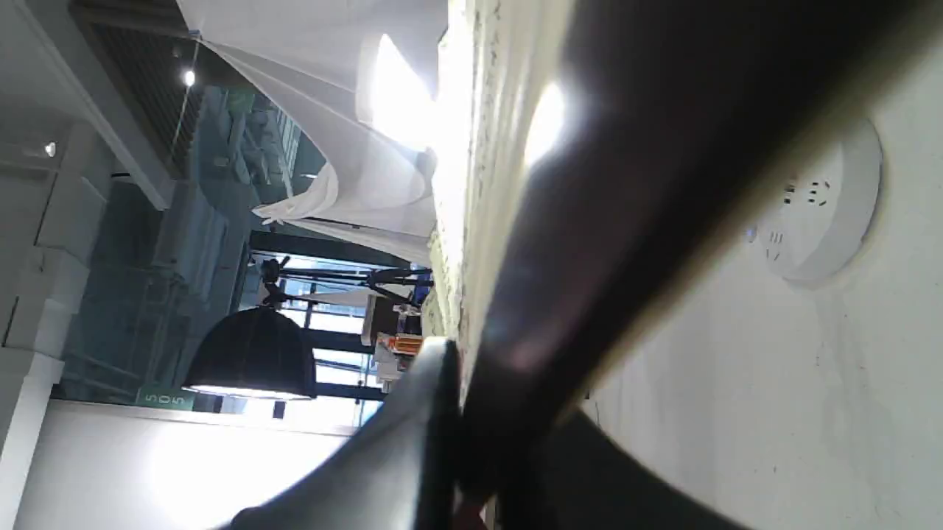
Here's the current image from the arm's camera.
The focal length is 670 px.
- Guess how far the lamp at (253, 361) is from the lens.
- Around 405.7 cm.
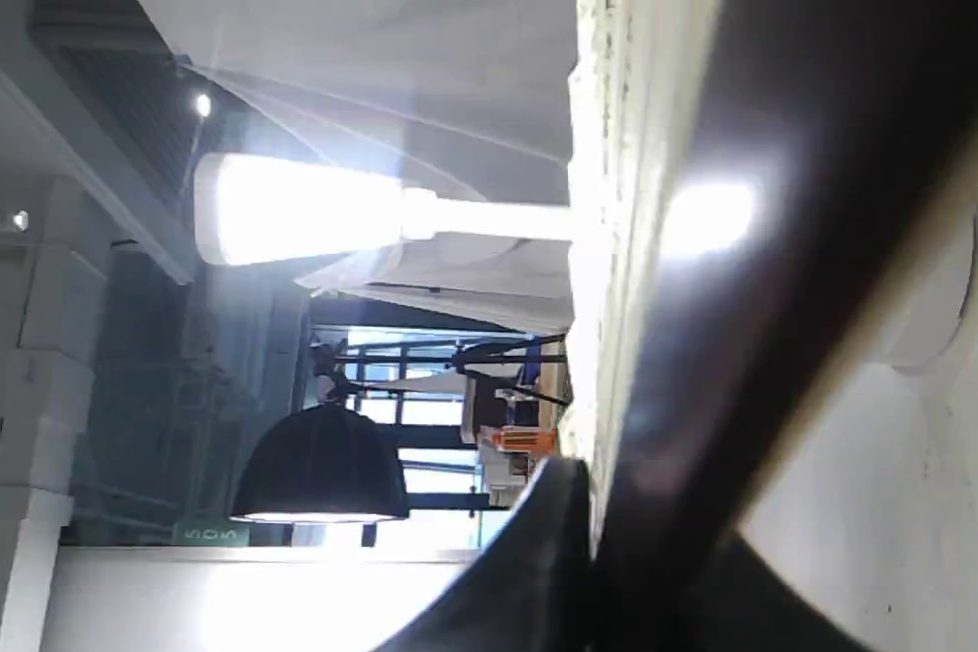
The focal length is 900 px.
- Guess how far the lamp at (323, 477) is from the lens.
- Around 413.5 cm.
